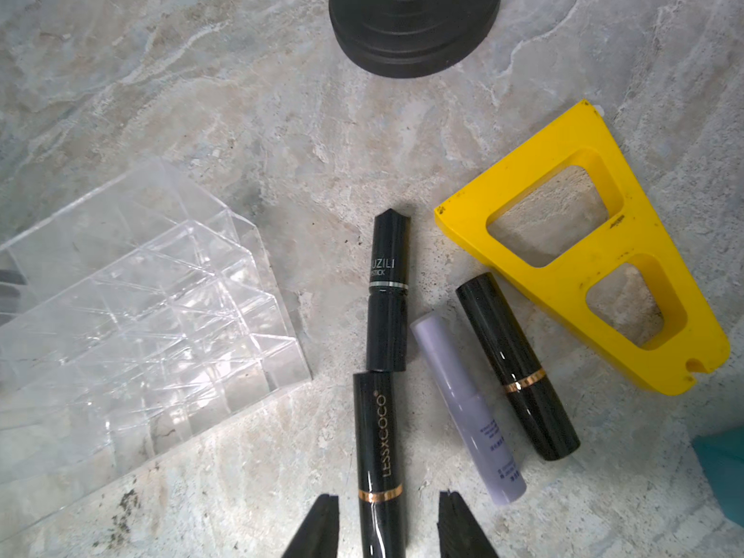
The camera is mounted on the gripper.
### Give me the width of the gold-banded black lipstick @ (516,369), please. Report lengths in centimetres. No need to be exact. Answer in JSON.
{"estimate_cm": 2}

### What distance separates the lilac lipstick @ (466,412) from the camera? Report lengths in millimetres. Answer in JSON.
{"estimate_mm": 144}

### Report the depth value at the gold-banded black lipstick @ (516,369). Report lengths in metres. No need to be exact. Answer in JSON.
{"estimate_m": 0.14}

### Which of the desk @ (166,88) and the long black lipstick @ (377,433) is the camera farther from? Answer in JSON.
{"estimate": "desk"}

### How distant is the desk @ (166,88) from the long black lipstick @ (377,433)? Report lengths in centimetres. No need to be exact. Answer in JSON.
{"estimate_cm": 22}

